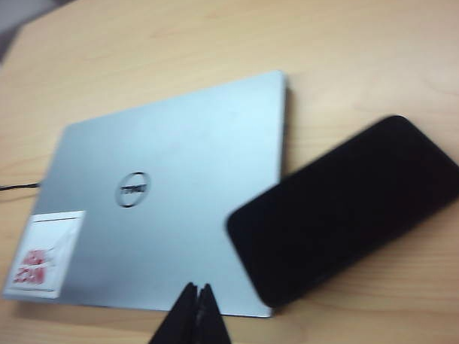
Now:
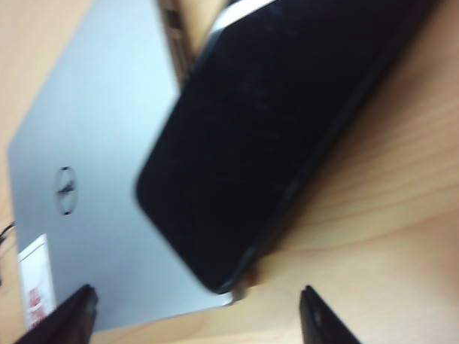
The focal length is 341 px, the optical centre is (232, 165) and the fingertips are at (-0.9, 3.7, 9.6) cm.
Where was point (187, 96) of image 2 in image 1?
[288, 184]
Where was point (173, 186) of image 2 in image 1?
[260, 230]
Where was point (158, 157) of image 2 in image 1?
[255, 207]
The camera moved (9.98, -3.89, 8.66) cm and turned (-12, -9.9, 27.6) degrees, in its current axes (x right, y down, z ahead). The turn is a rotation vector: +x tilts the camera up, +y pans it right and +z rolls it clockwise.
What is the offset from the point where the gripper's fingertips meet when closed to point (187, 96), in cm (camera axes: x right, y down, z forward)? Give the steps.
In image 1: (288, 184)
Lens distortion: small
Corrected for the turn = (288, 184) rotated by (12, 9.9, -27.6) degrees = (336, 69)
Parallax in x = 336 - 187 = 149 px
Pixels from centre = 336 - 232 = 104 px
Depth = (focal length * move right - pixels from centre * move ahead) / parallax = (341 * 9.98 - 104 * 8.66) / 149 = (3403.18 - 900.64) / 149 = 2502.54 / 149 = 16.8 cm
Right of the camera = (x - centre x) * depth / focal length = (187 - 232) * 16.8 / 341 = -2.2 cm
Down from the camera = (y - centre y) * depth / focal length = (96 - 165) * 16.8 / 341 = -3.4 cm
Offset = (right, down, depth) - fingertips = (-2.2, -3.4, 16.8) - (-0.9, 3.7, 9.6) = (-1.3, -7.1, 7.2) cm
If I closed now, would that point be between the fingertips? no
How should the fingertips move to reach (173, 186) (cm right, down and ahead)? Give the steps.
In image 1: (260, 230)
Lens distortion: small
Corrected for the turn = (260, 230) rotated by (12, 9.9, -27.6) degrees = (329, 126)
Parallax in x = 329 - 173 = 156 px
Pixels from centre = 329 - 232 = 97 px
Depth = (focal length * move right - pixels from centre * move ahead) / parallax = (341 * 9.98 - 97 * 8.66) / 156 = (3403.18 - 840.02) / 156 = 2563.16 / 156 = 16.4 cm
Right of the camera = (x - centre x) * depth / focal length = (173 - 232) * 16.4 / 341 = -2.8 cm
Down from the camera = (y - centre y) * depth / focal length = (186 - 165) * 16.4 / 341 = 1.0 cm
Offset = (right, down, depth) - fingertips = (-2.8, 1.0, 16.4) - (-0.9, 3.7, 9.6) = (-1.9, -2.7, 6.8) cm
If I closed now, would that point be between the fingertips? no
